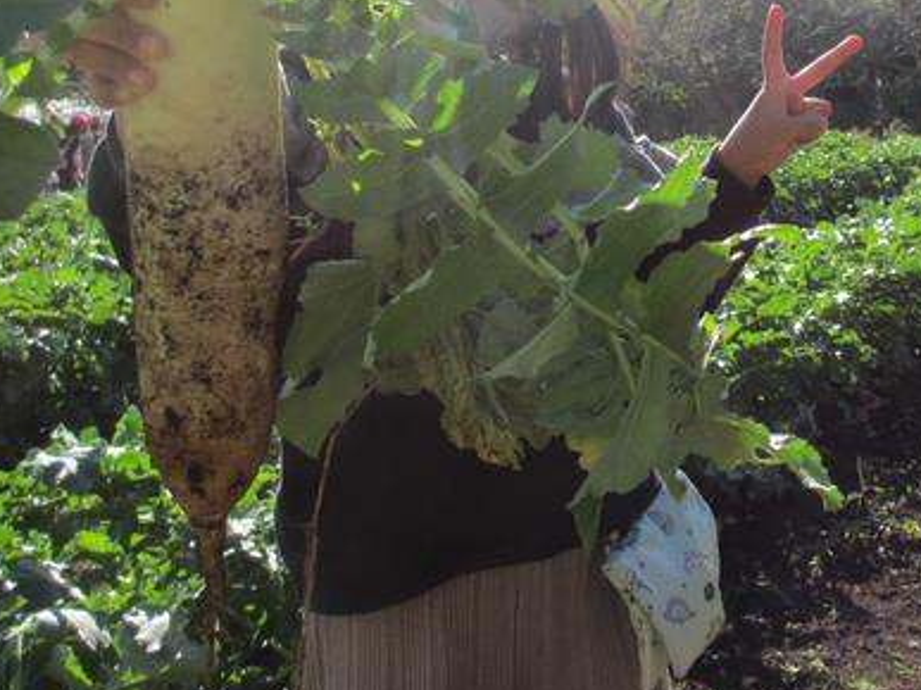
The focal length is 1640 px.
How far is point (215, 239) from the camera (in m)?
1.309
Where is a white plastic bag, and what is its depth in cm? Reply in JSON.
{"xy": [669, 581], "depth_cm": 163.0}
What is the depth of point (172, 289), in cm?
131.2
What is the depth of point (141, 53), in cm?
124.1
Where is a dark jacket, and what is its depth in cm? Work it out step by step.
Position in the image: (408, 450)
Endpoints: (94, 212), (627, 522)
Apparent size = sqrt((627 - 94)^2 + (522 - 212)^2) = 617 px
Actual size: about 58.7 cm
Depth = focal length * actual size / apparent size = 1640 * 58.7 / 617 = 156.0 cm
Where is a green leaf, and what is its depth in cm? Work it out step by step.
Position in the image: (327, 350)
Endpoints: (303, 448), (351, 260)
Apparent size = sqrt((351 - 303)^2 + (448 - 260)^2) = 194 px
Actual size: about 14.7 cm
Depth = focal length * actual size / apparent size = 1640 * 14.7 / 194 = 124.3 cm
